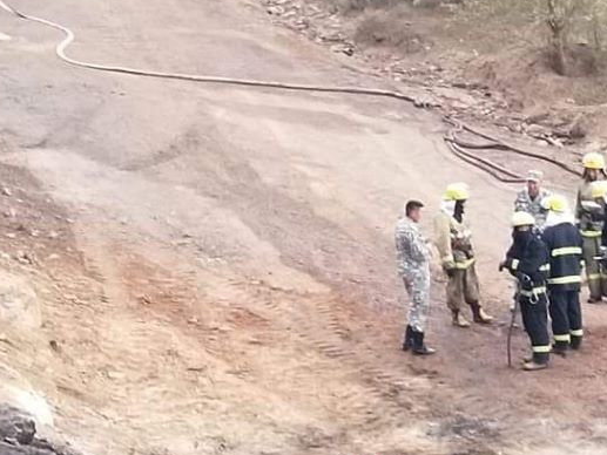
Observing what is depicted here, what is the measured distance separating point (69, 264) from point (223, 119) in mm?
5827

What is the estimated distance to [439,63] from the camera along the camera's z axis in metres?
24.5

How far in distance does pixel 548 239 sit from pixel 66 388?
449 cm

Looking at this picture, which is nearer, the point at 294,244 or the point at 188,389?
the point at 188,389

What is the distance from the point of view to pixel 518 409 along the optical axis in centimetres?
1243

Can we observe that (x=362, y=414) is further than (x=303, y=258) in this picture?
No

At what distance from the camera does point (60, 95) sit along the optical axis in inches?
850

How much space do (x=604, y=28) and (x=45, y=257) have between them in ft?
35.3

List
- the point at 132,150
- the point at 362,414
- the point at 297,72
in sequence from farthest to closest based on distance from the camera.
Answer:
the point at 297,72 → the point at 132,150 → the point at 362,414

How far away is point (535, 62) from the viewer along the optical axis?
2292 centimetres

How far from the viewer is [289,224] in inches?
672

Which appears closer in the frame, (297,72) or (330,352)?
(330,352)

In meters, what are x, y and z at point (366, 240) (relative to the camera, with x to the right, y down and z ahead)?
(0.73, 0.15, 16.60)

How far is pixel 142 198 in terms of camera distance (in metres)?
17.7

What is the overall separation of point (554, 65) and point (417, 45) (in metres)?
3.44

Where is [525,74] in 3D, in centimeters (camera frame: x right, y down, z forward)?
(353, -243, 2280)

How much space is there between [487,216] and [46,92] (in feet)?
24.8

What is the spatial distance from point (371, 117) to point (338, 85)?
6.02 feet

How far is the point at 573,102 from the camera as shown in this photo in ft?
71.4

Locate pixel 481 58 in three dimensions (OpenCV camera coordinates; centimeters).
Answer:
(300, -286, 2417)

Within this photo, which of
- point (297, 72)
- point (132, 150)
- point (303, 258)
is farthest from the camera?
point (297, 72)

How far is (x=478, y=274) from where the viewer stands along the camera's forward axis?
51.4ft

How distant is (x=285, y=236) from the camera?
16747 mm
